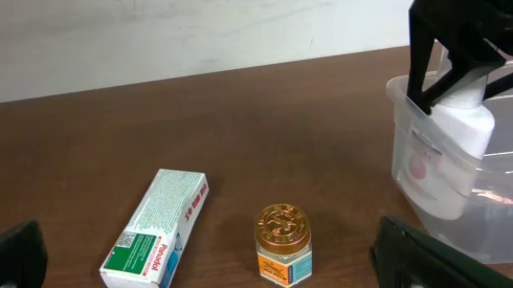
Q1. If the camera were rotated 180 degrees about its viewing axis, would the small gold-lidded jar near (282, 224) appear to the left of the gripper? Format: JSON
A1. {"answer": "yes"}

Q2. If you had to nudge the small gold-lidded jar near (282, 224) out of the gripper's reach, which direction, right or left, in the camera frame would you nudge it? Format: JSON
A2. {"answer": "right"}

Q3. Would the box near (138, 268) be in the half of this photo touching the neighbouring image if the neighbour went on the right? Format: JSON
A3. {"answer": "no"}

